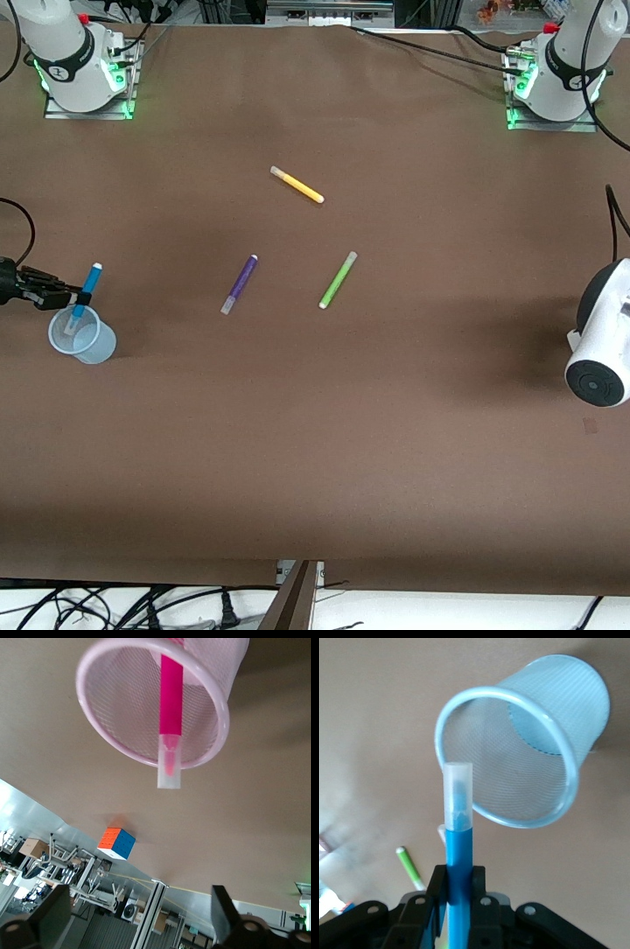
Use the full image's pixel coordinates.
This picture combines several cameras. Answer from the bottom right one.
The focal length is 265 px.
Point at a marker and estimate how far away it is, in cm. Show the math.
Pixel: (459, 846)
Endpoints: (446, 855), (472, 855)
Span in pixels = 472 - 446 = 26 px
Real span ≈ 1.5 cm
Depth = focal length × real span / span in pixels = 265 × 1.5 / 26 = 15.3 cm
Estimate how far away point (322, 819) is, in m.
0.754
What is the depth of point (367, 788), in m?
0.481
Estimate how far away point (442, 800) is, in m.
0.375
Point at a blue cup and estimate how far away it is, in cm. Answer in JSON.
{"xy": [569, 700], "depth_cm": 14.5}
